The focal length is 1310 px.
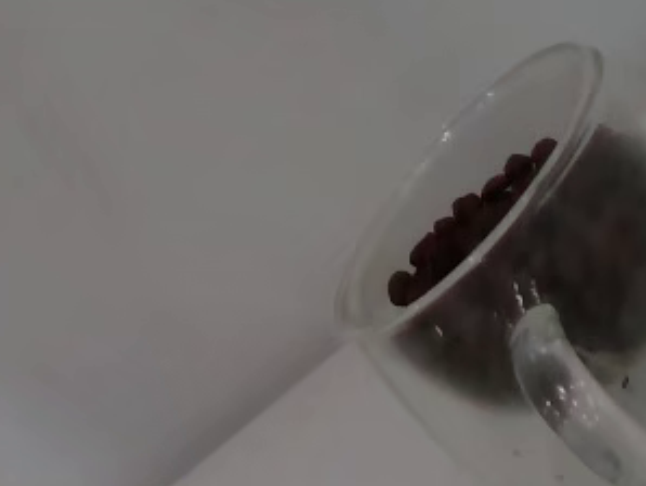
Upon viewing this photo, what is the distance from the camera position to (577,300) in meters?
0.265

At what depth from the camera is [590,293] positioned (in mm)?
267

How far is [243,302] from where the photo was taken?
53.2 centimetres

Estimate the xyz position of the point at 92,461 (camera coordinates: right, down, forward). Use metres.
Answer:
(-0.104, 0.098, 0.595)

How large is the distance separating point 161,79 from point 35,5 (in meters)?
0.053

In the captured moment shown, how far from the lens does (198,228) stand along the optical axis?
519 mm

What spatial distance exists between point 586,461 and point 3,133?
33.1cm

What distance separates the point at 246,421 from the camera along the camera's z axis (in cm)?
56.0

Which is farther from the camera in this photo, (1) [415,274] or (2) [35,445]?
(2) [35,445]

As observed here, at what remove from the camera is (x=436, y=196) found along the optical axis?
32.7 centimetres

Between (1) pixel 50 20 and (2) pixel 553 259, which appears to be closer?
(2) pixel 553 259

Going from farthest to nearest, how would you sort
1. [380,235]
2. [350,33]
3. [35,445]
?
[35,445] > [350,33] > [380,235]

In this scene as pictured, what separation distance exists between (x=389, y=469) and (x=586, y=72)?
0.563 ft

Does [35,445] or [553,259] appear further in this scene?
[35,445]

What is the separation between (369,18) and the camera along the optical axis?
0.462 m

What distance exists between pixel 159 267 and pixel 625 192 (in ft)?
0.955

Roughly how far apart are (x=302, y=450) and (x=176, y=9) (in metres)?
0.166

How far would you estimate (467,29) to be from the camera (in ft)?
1.505

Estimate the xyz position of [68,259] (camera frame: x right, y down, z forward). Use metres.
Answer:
(-0.104, 0.007, 0.538)

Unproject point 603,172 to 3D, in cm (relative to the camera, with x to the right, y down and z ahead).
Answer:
(5.7, -1.4, 26.6)

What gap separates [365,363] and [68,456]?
18.0cm

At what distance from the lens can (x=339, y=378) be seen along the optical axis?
1.628ft

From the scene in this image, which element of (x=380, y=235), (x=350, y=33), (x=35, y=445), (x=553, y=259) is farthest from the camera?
(x=35, y=445)
